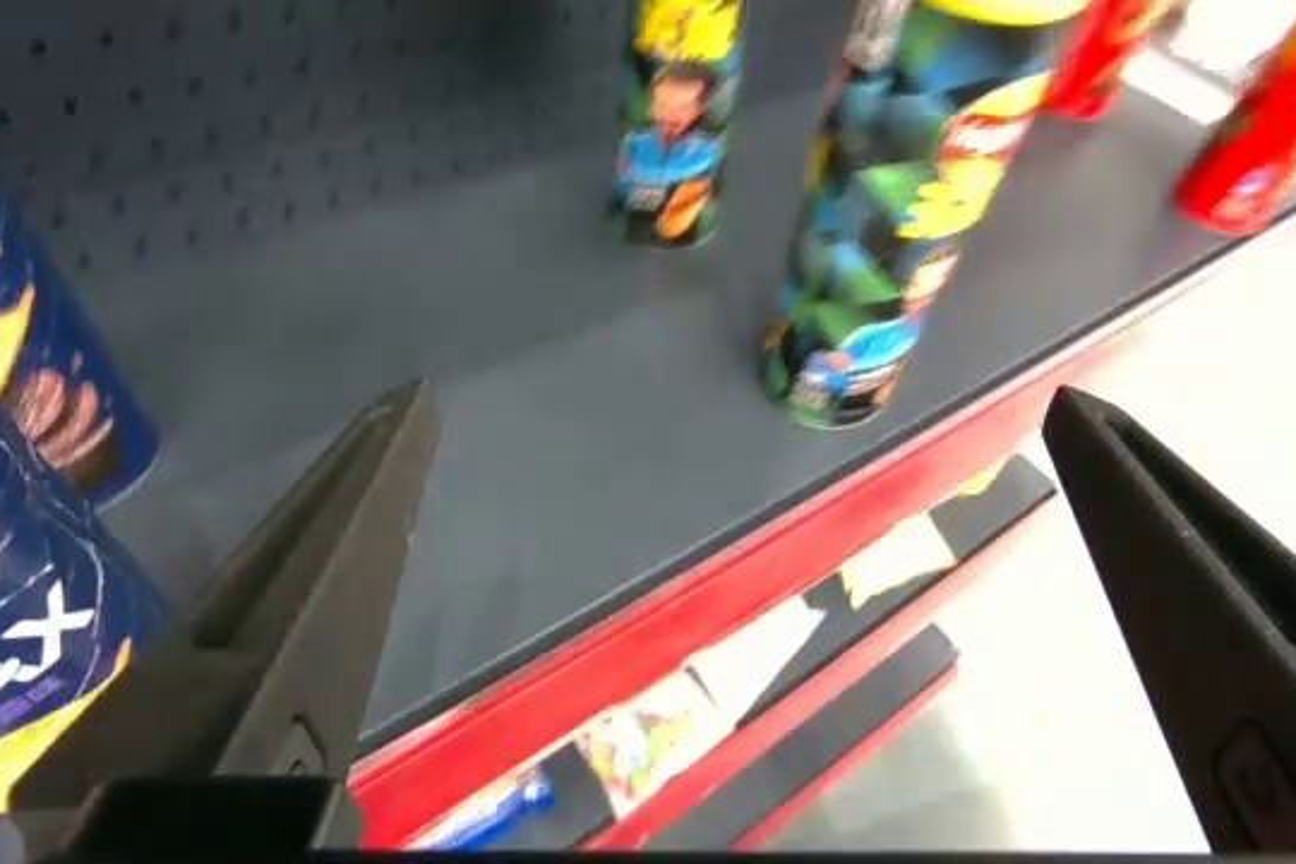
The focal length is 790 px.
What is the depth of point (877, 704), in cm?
117.5
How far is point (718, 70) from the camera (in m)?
0.39
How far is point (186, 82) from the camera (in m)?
0.37
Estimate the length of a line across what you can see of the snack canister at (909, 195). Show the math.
Actual size ≈ 6.9 cm
Edge pixels: (814, 148), (971, 226)
Size in the image = √((971 - 814)² + (226 - 148)²) = 175 px
